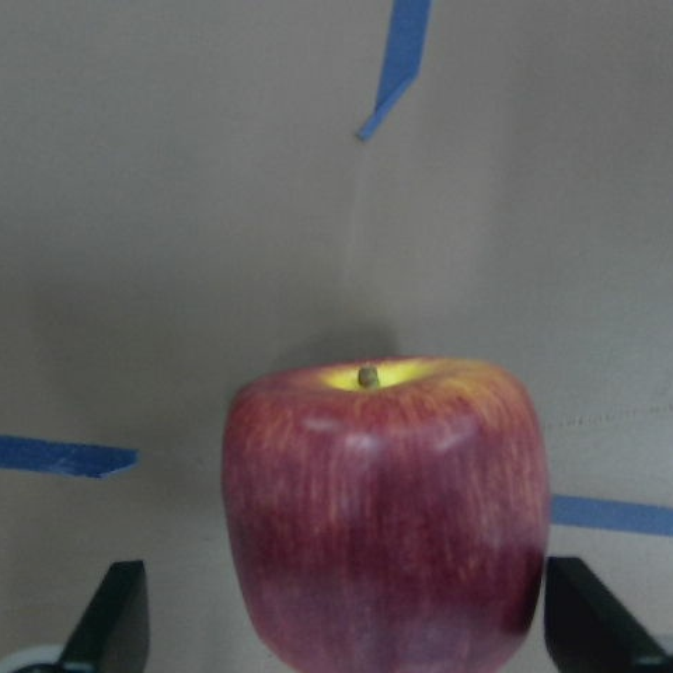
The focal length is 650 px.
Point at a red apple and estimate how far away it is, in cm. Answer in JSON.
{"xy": [386, 483], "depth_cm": 13.2}
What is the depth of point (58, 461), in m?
0.187
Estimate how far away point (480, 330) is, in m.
0.187
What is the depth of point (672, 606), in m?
0.212
